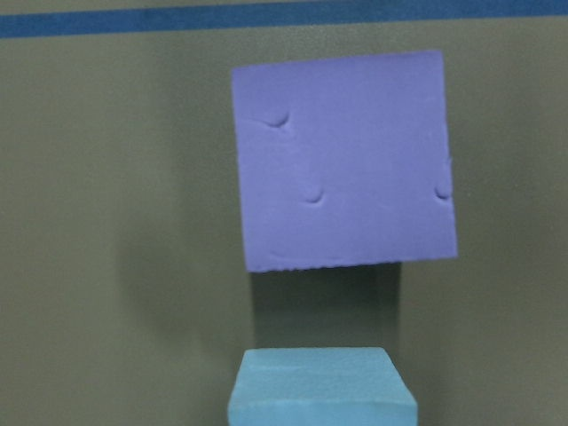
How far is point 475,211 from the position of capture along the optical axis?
183 millimetres

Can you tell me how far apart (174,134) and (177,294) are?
2.86 inches

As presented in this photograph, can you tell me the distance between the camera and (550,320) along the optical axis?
0.185 m

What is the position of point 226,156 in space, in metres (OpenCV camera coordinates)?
(-0.026, -0.025, 0.184)

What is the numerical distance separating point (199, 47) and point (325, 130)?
0.306 feet

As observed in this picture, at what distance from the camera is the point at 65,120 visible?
0.608ft

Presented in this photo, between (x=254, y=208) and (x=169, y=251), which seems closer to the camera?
(x=254, y=208)

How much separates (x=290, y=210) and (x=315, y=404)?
2.28 inches

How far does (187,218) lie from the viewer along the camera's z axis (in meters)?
0.186

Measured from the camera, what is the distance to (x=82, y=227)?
187 millimetres

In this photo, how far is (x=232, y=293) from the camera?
0.187 m

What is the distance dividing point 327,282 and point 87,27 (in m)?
0.158

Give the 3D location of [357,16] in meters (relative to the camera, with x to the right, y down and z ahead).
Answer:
(0.032, -0.086, 0.181)

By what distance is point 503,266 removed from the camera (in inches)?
7.25

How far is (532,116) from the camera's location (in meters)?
0.181

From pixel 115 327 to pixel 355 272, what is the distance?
113 millimetres

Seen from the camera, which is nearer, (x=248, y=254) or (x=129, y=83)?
(x=248, y=254)

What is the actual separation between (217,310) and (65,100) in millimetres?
118

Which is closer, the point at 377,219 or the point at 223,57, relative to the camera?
the point at 377,219

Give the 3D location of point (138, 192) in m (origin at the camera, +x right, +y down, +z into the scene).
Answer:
(-0.066, -0.009, 0.186)

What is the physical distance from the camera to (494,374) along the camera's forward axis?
0.611ft
